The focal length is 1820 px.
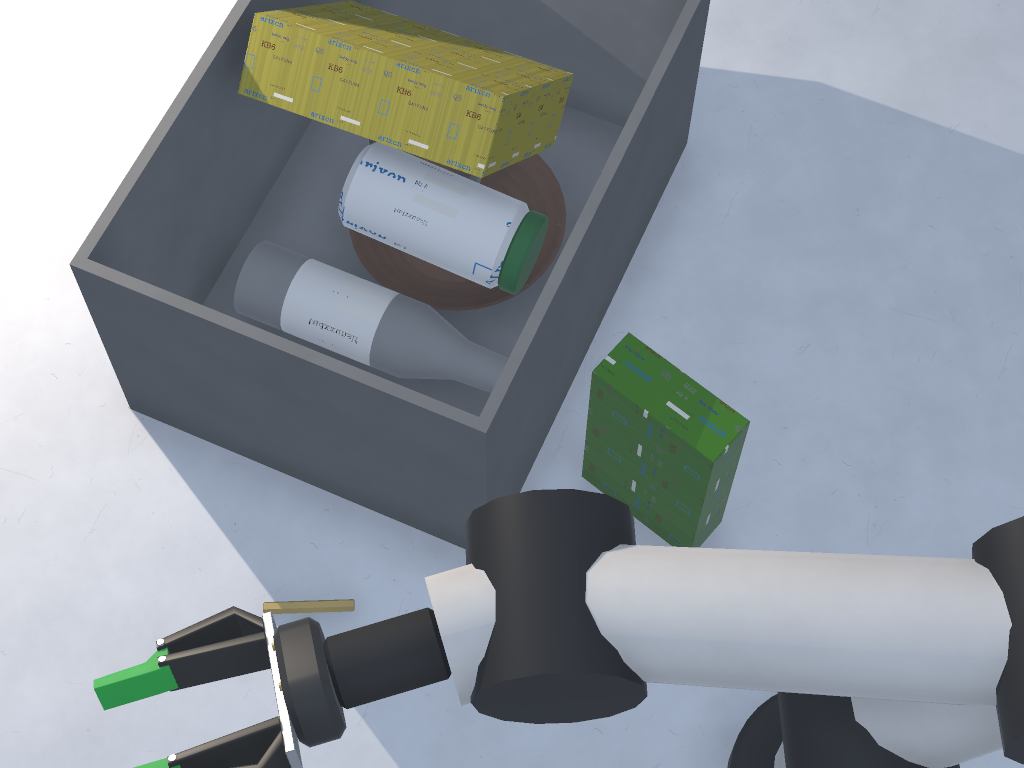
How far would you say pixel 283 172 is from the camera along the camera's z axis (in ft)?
4.874

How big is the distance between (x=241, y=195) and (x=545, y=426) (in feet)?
0.991

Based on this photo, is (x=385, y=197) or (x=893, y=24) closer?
(x=385, y=197)

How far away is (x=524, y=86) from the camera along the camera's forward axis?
1282 mm

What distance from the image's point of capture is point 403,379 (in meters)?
1.402

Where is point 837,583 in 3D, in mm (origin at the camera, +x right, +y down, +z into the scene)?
(179, 110, 1003)

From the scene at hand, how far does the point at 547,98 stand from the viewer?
1334 millimetres

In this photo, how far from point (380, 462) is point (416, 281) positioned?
0.701 ft

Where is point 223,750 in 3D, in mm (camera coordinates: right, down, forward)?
(-166, 211, 1049)

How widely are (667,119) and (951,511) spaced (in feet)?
1.185

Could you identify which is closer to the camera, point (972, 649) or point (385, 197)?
point (972, 649)

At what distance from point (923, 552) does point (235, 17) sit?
24.87 inches

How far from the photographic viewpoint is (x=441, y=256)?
134.6 cm

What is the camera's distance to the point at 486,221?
133.0 centimetres

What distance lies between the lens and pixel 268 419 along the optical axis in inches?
50.64

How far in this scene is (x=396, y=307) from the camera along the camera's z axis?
1.363 metres
